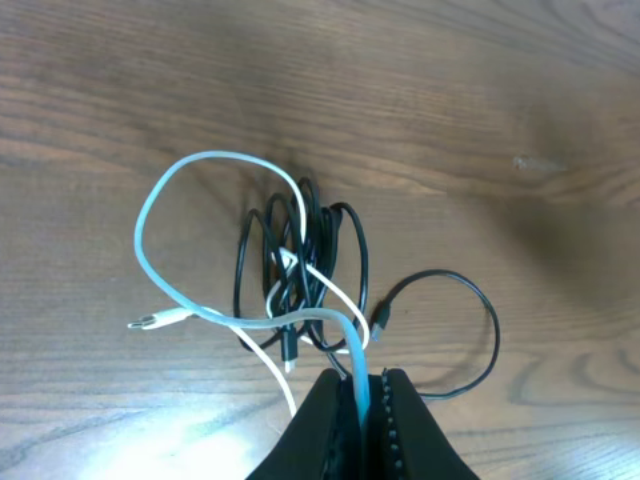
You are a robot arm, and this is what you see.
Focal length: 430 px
What's the z-distance of point (183, 43) from the camera?
Answer: 38.4 cm from the camera.
Which is the more faraway one, point (378, 428) or point (288, 278)?
Answer: My answer is point (288, 278).
Depth reading at point (266, 114)?
Answer: It's 39.7 cm away.
Along the viewing direction, how far away is point (175, 20)?
Answer: Looks like 38.4 cm.
